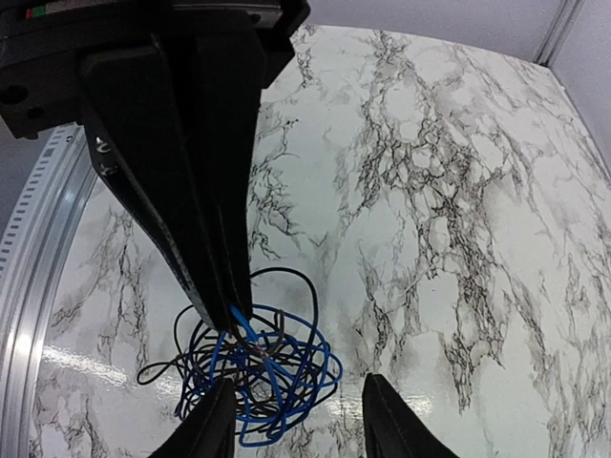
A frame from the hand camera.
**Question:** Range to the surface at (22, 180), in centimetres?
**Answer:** roughly 33.4 centimetres

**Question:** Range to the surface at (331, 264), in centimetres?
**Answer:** roughly 28.1 centimetres

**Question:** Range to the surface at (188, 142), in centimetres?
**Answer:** roughly 8.2 centimetres

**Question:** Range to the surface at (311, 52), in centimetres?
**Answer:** roughly 43.5 centimetres

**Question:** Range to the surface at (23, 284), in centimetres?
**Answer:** roughly 26.7 centimetres

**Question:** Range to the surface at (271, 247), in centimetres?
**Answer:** roughly 28.8 centimetres

